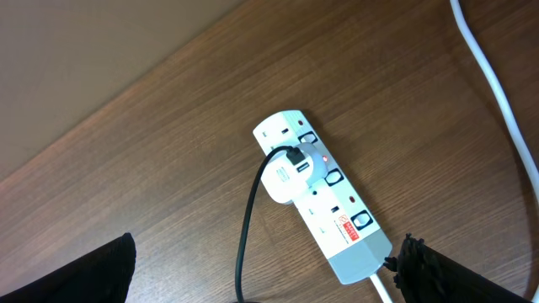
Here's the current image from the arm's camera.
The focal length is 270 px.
Question: In the approach direction, what's the distance between the fingertips and the white adapter @ (286, 178)?
[A] 174 mm
[B] 255 mm
Answer: A

Question: gripper has to go right for the white adapter @ (286, 178)?
[A] No
[B] Yes
Answer: B

